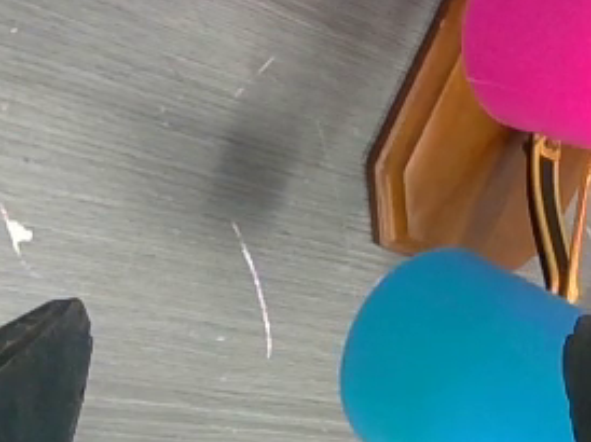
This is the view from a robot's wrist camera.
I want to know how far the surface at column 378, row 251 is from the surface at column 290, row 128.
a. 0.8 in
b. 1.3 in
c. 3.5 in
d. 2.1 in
c
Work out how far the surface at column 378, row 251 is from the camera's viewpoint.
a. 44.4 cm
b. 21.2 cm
a
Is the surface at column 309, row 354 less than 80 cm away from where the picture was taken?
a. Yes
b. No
a
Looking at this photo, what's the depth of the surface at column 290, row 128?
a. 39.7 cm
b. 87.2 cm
a
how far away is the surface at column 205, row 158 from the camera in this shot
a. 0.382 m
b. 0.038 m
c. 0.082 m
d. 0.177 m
a
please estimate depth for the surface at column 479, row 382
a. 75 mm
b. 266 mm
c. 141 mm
b
